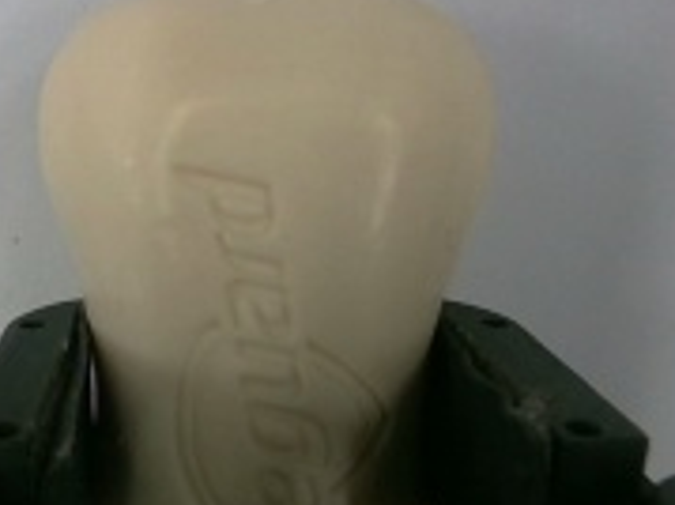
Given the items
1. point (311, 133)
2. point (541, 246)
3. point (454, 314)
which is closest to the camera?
point (311, 133)

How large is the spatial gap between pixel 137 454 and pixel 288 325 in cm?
2.1

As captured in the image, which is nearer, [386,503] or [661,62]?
[386,503]

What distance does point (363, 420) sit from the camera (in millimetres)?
83

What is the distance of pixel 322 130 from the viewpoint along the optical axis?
0.08 metres

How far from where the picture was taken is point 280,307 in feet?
0.26

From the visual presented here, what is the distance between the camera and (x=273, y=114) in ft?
0.25

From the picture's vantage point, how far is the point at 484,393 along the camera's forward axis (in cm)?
8.1

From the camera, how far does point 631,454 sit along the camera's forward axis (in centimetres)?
7.2

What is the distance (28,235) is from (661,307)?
0.302ft

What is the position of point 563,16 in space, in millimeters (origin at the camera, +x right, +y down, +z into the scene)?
(29, -31, 117)

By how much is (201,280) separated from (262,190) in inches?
0.40

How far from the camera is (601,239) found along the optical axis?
0.409 feet

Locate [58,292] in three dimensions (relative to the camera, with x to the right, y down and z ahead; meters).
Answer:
(-0.037, 0.005, 0.103)

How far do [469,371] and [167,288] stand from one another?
3.1cm

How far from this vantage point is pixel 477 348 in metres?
0.09

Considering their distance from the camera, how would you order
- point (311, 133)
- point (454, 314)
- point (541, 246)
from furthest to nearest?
1. point (541, 246)
2. point (454, 314)
3. point (311, 133)

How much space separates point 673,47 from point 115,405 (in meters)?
0.09

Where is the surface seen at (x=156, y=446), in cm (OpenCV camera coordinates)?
(-1.8, 2.0, 8.1)

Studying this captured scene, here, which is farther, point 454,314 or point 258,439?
point 454,314

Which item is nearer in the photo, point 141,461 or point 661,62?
point 141,461

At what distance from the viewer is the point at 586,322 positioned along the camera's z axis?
0.418 ft

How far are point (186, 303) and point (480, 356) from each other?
0.03m
